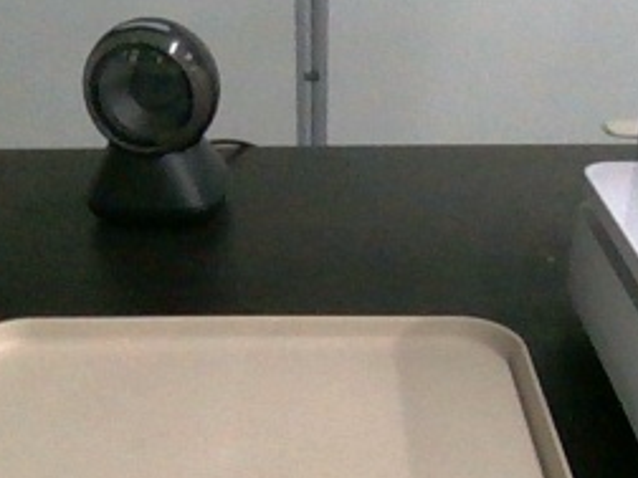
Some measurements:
If the fingers spread to 33 millimeters, is the round barcode scanner near (150, 82) too wide for them? Return a boolean.
True
Which way, up or down in the image, would the beige tray near (89, 464) have to slide to end up at the round barcode scanner near (150, 82)?
Up
To get the round barcode scanner near (150, 82) to the horizontal middle of the wrist-camera image, which way does it need to be moved sideways?
Right
